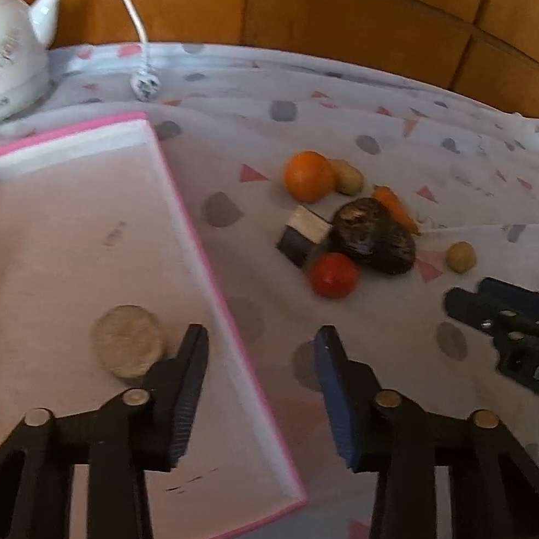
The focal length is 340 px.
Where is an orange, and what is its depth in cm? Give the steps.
Location: (309, 176)
Edge pixels: (295, 154), (321, 198)
Apparent size = sqrt((321 - 295)^2 + (198 - 154)^2) = 51 px
True size ≈ 3.9 cm
Distance = focal length * true size / apparent size = 340 * 3.9 / 51 = 26.0 cm
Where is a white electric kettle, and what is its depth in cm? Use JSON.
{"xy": [9, 67], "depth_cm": 25.6}
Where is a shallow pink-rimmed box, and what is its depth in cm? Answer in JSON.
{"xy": [66, 225], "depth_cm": 21.0}
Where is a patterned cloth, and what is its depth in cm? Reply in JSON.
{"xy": [482, 176], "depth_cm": 36.3}
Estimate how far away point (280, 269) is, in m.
0.212
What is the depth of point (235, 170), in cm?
27.8
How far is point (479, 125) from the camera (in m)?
0.466
